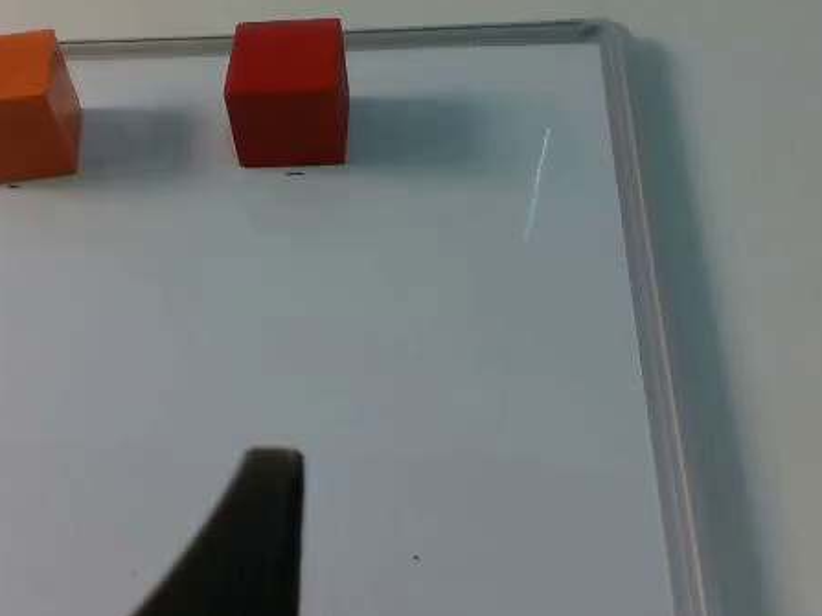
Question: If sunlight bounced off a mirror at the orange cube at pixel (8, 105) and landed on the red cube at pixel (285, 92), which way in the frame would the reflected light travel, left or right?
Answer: right

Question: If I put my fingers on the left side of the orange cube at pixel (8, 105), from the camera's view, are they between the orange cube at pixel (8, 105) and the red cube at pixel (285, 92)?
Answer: no

